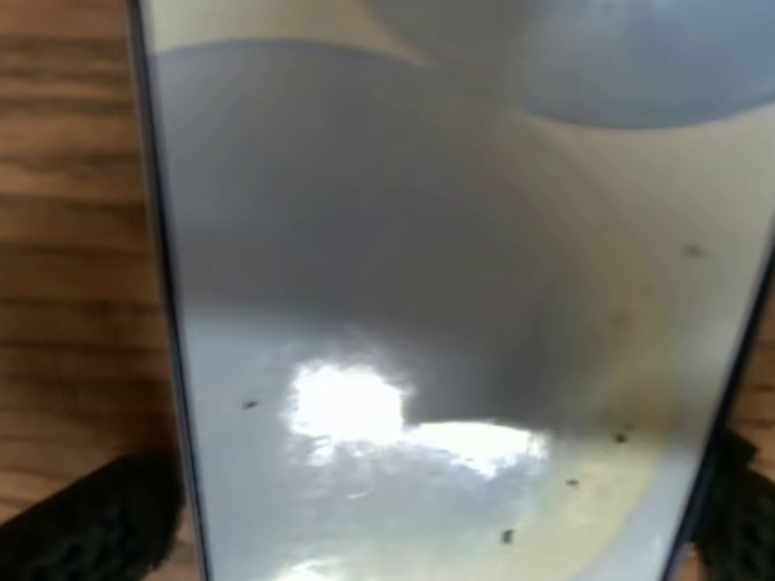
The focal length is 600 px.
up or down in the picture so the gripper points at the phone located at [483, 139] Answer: up
